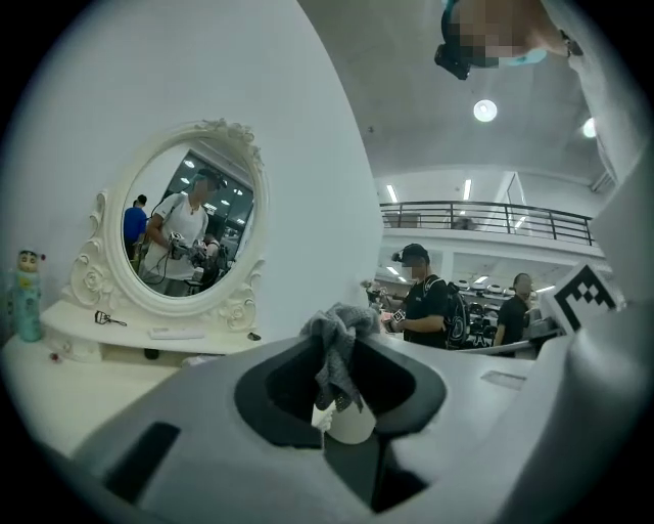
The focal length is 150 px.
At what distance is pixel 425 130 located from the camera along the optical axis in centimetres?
295.1

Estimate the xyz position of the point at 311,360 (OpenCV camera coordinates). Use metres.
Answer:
(-0.013, 0.063, 0.087)

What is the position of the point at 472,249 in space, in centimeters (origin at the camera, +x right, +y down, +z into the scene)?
(309.1, -24.9, 267.5)

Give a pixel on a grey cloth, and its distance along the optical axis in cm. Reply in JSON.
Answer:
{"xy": [336, 343], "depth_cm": 9.7}

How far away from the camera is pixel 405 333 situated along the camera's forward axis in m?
1.001

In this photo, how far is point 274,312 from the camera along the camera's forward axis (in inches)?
26.94

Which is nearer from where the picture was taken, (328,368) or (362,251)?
(328,368)

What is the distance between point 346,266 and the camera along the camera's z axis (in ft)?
3.923

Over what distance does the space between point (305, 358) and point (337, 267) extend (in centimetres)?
100.9

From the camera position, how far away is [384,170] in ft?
13.694

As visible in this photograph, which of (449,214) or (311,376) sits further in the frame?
(449,214)

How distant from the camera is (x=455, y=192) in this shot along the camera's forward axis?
3.447 meters

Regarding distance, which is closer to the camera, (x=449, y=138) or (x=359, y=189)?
(x=359, y=189)

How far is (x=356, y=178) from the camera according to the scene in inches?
47.24

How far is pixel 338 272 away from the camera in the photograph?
110.3 cm

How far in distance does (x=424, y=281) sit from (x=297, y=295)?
87.6cm

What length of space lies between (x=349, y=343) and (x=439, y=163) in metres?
5.059

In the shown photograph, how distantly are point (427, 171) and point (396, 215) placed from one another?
63.78 inches
